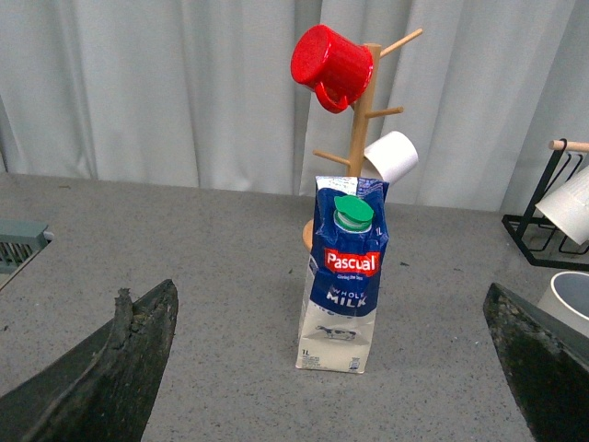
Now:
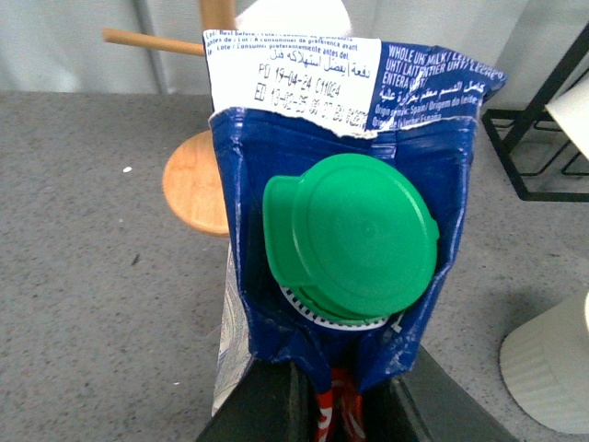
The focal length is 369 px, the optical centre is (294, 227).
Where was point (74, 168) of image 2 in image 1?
[250, 227]
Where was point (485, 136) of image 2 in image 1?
[504, 230]
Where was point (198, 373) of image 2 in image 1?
hidden
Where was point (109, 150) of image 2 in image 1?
[269, 220]
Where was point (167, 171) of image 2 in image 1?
[305, 231]
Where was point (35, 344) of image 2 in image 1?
[241, 301]
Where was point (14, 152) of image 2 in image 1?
[216, 217]
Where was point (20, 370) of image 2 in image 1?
[236, 311]
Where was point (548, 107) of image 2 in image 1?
[536, 205]
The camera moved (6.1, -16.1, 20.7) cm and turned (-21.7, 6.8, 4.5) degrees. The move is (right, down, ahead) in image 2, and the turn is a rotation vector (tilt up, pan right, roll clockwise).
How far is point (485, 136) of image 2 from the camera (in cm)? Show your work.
Same point in image 1: (504, 230)
Lens distortion: small
Corrected for the turn = (504, 230) rotated by (21.7, -6.8, -4.5) degrees = (457, 72)
Parallax in y = 72 − 136 = -64 px
Pixels from centre = 72 − 227 = -155 px
Depth = (focal length × move down − pixels from centre × move ahead) ÷ parallax = (369 × (-16.1) − (-155) × 20.7) ÷ (-64) = (-5940.9 − (-3208.5)) ÷ (-64) = -2732.4 ÷ (-64) = 42.7 cm
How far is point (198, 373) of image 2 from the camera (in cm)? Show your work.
Same point in image 1: hidden, so can't triangulate
Estimated depth ≈ 25.8 cm
